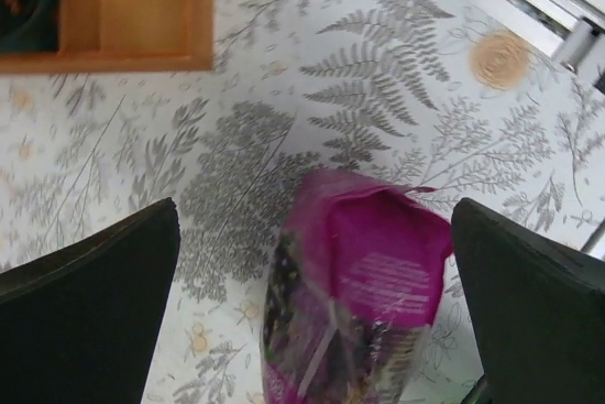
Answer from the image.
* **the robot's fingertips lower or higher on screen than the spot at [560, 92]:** lower
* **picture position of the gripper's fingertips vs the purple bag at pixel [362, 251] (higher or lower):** higher
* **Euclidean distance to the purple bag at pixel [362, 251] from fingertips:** 69 millimeters
